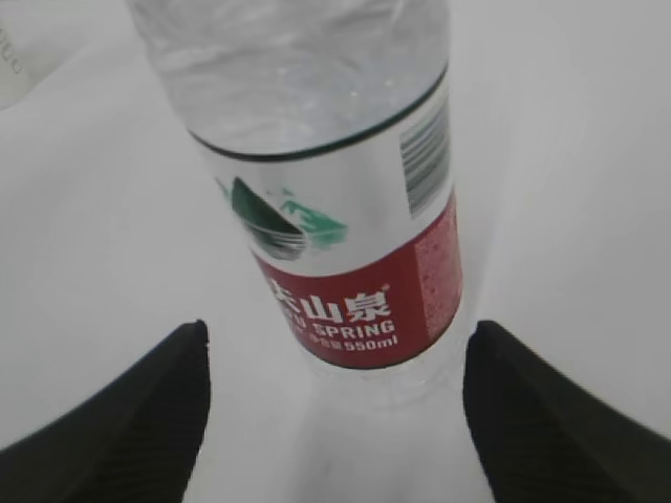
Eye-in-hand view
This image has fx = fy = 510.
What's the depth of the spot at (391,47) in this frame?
Judging by eye, the spot at (391,47) is 0.09 meters from the camera.
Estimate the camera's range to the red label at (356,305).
Seen from the camera, the red label at (356,305) lies at a depth of 0.14 meters.
